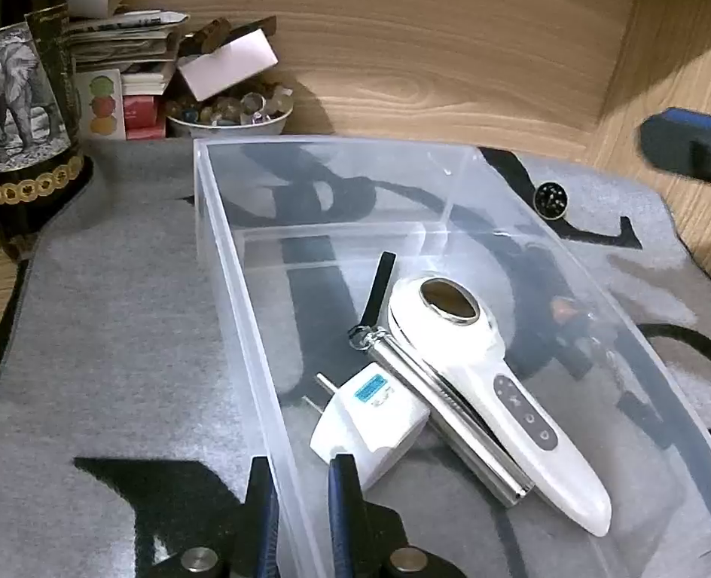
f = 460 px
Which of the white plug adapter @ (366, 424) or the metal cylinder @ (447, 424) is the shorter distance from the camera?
the white plug adapter
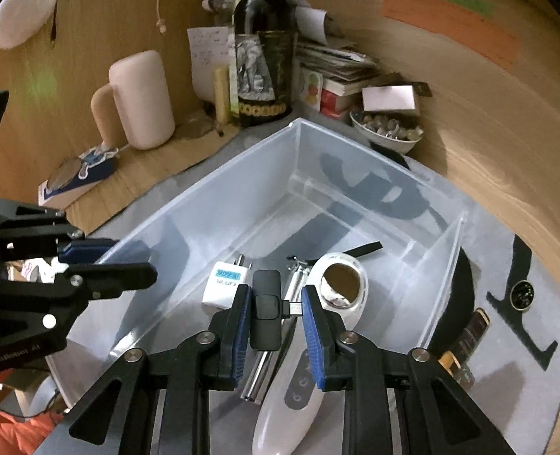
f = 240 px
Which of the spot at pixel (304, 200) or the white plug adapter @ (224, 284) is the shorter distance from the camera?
the white plug adapter @ (224, 284)
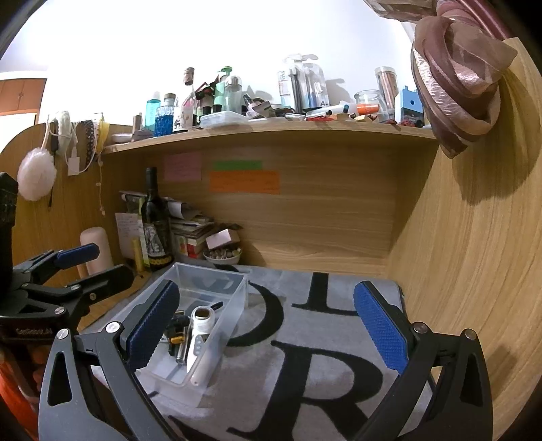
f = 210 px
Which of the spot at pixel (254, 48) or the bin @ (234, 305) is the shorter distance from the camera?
the bin @ (234, 305)
